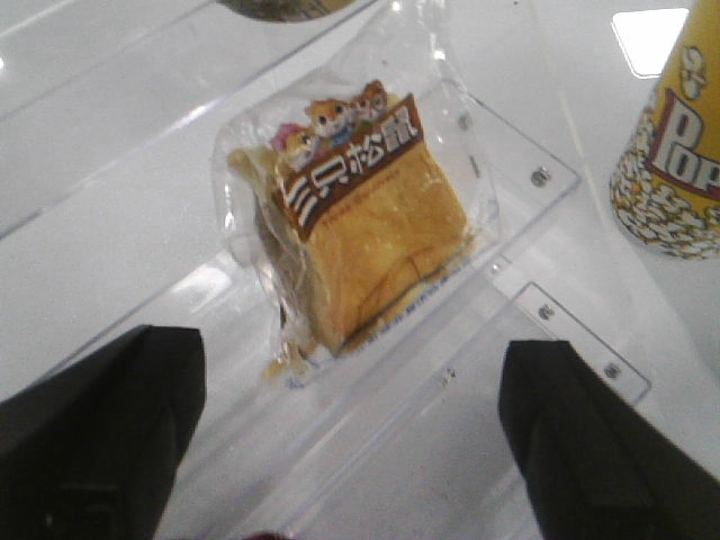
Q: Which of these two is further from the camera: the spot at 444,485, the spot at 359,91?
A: the spot at 444,485
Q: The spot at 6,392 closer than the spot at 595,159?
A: yes
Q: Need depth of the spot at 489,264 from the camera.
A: approximately 14 inches
